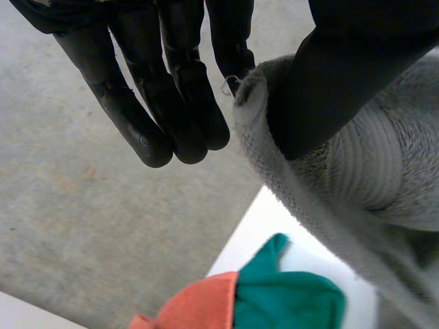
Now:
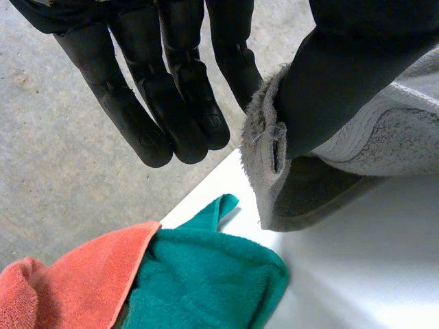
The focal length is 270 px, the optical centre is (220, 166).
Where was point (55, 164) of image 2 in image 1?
[128, 232]
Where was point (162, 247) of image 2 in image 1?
[243, 291]
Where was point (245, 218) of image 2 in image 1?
[297, 251]
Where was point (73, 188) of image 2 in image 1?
[145, 247]
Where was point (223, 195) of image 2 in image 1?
[275, 236]
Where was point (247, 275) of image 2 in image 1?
[315, 302]
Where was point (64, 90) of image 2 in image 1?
[123, 172]
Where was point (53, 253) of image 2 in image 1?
[141, 303]
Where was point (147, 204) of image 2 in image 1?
[204, 246]
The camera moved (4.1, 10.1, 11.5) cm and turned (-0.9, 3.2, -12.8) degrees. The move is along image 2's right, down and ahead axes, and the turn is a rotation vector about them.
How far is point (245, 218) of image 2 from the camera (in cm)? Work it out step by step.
Match in image 1: (297, 251)
Lens distortion: small
Without the rotation = (297, 251) rotated by (0.9, -3.2, 12.8) degrees = (261, 258)
Parallax in y = 258 - 218 = 40 px
Pixels from centre = 258 - 166 = 92 px
Depth = (focal length * move down - pixels from centre * move ahead) / parallax = (270 * 10.1 - 92 * 11.5) / 40 = (2727 - 1058) / 40 = 1669 / 40 = 41.7 cm
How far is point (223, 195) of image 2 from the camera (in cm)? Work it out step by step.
Match in image 1: (275, 236)
Lens distortion: small
Without the rotation = (275, 236) rotated by (0.9, -3.2, 12.8) degrees = (243, 240)
Parallax in y = 240 - 195 = 45 px
Pixels from centre = 240 - 166 = 74 px
Depth = (focal length * move down - pixels from centre * move ahead) / parallax = (270 * 10.1 - 74 * 11.5) / 45 = (2727 - 851) / 45 = 1876 / 45 = 41.7 cm
